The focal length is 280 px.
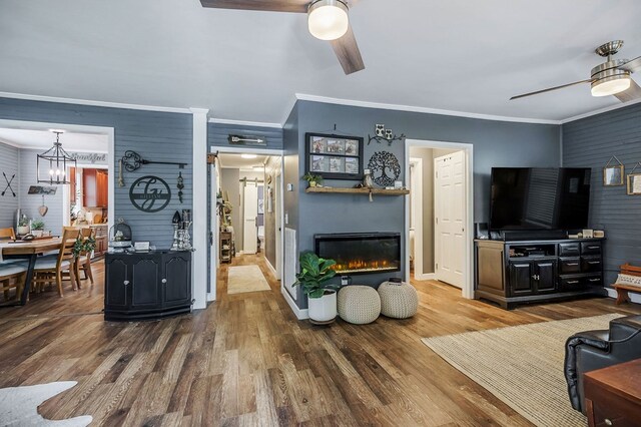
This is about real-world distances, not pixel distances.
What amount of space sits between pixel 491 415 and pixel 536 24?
113 inches

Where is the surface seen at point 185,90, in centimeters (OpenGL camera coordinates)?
(-160, 146, -338)

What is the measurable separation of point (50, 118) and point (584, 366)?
578cm

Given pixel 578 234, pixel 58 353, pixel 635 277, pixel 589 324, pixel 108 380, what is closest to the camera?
pixel 108 380

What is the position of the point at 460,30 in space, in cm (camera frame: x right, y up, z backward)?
(114, 149, -232)

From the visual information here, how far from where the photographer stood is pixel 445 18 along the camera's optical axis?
2168 mm

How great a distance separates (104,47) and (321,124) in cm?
223

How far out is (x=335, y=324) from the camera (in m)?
3.29

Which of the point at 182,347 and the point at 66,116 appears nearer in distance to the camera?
the point at 182,347

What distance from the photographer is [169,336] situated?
118 inches

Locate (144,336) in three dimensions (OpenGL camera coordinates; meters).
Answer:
(-1.84, -1.29, -2.98)

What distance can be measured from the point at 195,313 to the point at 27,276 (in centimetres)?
261

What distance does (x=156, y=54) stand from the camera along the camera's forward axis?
8.61 feet

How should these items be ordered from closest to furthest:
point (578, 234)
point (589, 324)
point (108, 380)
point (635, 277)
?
1. point (108, 380)
2. point (589, 324)
3. point (635, 277)
4. point (578, 234)

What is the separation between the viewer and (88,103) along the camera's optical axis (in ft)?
12.2

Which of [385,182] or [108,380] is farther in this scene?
[385,182]

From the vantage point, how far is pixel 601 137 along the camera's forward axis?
4305 mm

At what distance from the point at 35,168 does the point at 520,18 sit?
886 centimetres

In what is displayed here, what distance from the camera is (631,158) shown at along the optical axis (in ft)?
13.1

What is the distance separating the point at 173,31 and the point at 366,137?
2383 mm

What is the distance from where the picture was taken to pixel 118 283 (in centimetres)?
341

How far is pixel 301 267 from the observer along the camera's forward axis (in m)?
3.26

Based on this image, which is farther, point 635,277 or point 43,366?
point 635,277
